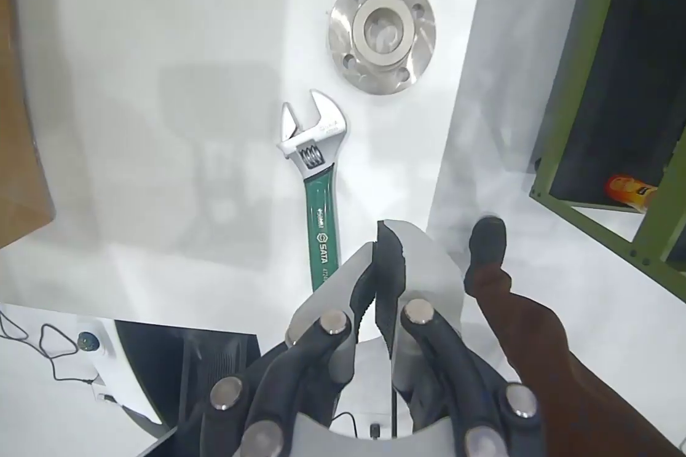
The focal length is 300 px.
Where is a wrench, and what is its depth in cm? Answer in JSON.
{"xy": [310, 148], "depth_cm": 17.3}
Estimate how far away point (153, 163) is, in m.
0.185
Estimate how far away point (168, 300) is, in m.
0.236
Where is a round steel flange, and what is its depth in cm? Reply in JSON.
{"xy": [382, 22], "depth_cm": 13.9}
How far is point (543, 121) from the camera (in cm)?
73.8
